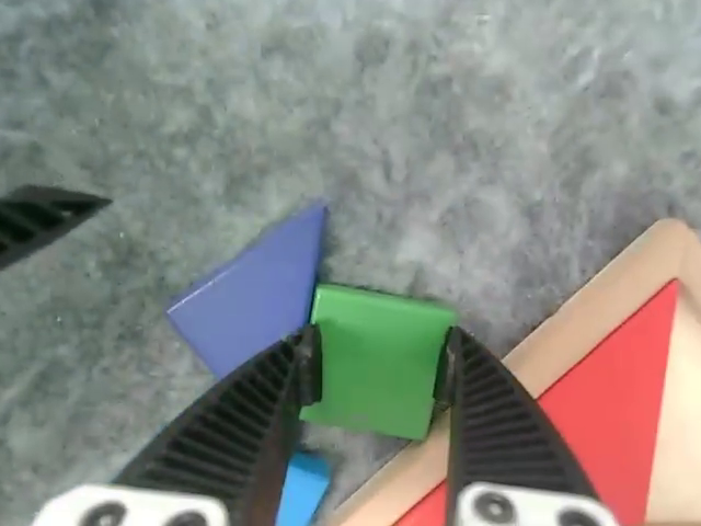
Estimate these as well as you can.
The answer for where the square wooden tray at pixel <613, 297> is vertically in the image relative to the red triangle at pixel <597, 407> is up.
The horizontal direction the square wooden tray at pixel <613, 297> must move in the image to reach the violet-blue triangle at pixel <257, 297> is left.
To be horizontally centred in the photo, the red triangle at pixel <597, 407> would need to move left.
